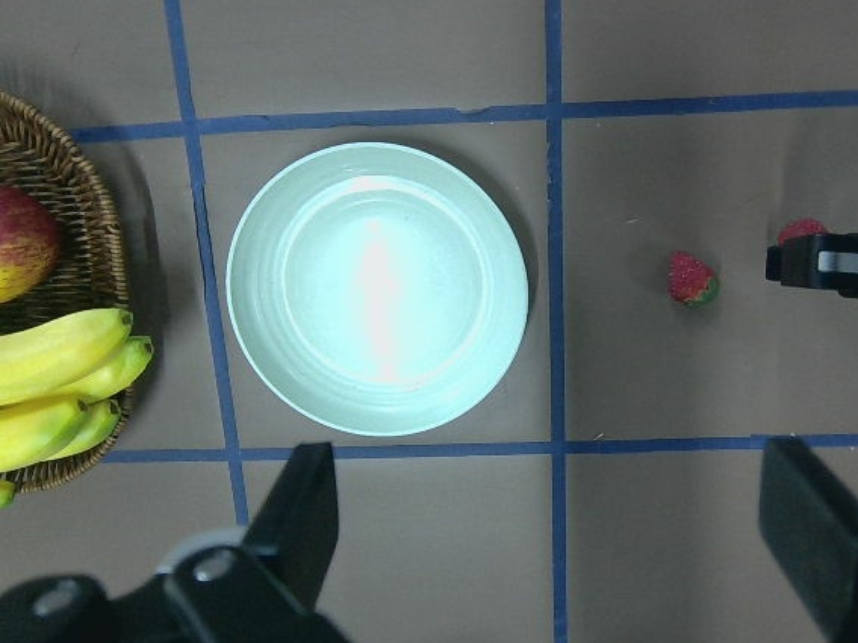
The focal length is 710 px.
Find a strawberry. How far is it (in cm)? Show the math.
Position in the image: (693, 285)
Opposite edges: (693, 256), (693, 304)
Size in pixels = 304 − 256 = 48 px
Physical size ≈ 3.2 cm
Depth = focal length × physical size / size in pixels = 710 × 3.2 / 48 = 47.3 cm
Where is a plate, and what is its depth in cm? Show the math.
Position in the image: (379, 279)
Opposite edges: (227, 288), (527, 288)
Size in pixels = 527 − 227 = 300 px
Physical size ≈ 19.6 cm
Depth = focal length × physical size / size in pixels = 710 × 19.6 / 300 = 46.4 cm
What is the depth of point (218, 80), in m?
0.455
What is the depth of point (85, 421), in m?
0.445
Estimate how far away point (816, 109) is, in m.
0.449
